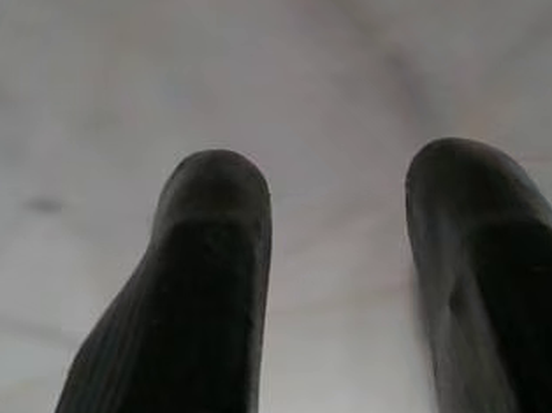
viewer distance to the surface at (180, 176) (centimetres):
11
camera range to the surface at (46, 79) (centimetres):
72
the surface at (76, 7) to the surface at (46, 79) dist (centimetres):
8
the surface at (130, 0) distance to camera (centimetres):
71
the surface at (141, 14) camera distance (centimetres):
71
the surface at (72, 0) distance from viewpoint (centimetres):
72
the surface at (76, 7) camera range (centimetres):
72
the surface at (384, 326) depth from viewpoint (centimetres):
66
